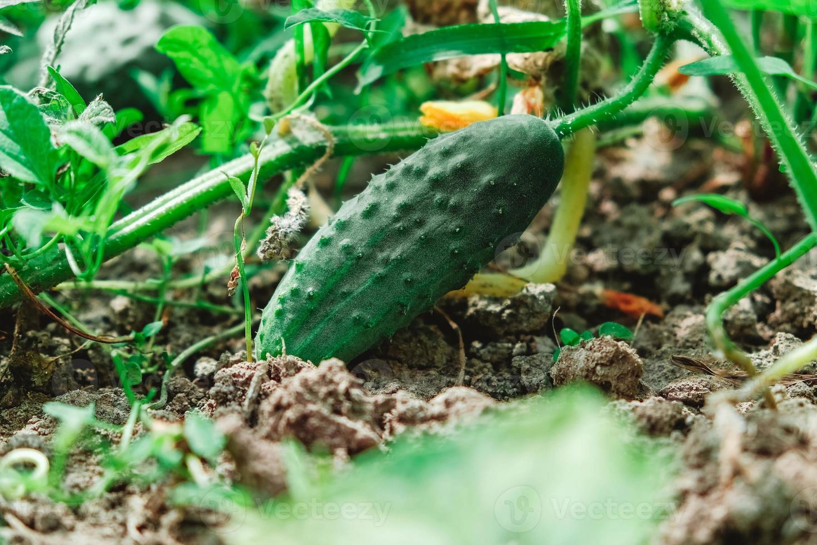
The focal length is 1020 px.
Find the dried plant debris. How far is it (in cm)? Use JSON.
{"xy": [284, 227], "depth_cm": 29.1}
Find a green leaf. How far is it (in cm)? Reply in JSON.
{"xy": [461, 45], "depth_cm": 31.8}
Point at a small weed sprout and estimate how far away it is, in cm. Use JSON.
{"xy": [588, 335], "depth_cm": 29.4}
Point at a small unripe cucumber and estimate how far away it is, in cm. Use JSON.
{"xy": [413, 238], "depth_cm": 28.8}
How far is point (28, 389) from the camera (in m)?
0.29
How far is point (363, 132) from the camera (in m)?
0.34
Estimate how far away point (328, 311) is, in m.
0.29
